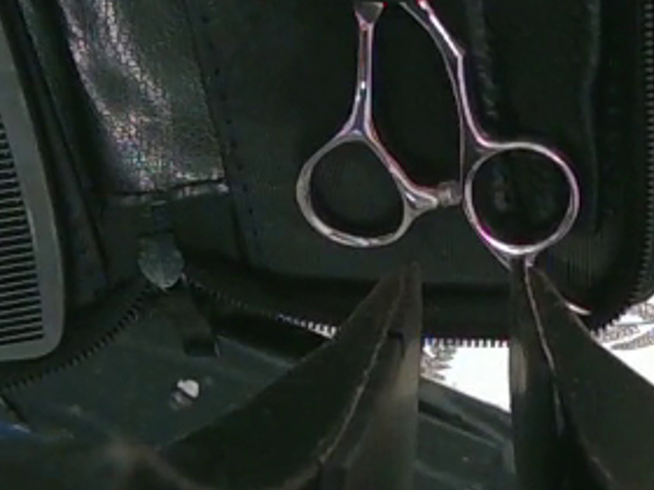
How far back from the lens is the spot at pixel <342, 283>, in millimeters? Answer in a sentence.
In this image, the depth of the spot at pixel <342, 283> is roughly 203 millimeters.
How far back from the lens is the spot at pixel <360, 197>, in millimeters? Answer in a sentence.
In this image, the depth of the spot at pixel <360, 197> is roughly 187 millimeters.
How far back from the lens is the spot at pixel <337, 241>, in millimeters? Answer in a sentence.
In this image, the depth of the spot at pixel <337, 241> is roughly 192 millimeters.
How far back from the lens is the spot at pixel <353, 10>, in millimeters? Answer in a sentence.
In this image, the depth of the spot at pixel <353, 10> is roughly 164 millimeters.
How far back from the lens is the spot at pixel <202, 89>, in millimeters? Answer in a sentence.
In this image, the depth of the spot at pixel <202, 89> is roughly 183 millimeters.
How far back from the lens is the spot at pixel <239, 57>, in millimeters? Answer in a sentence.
In this image, the depth of the spot at pixel <239, 57> is roughly 176 millimeters.
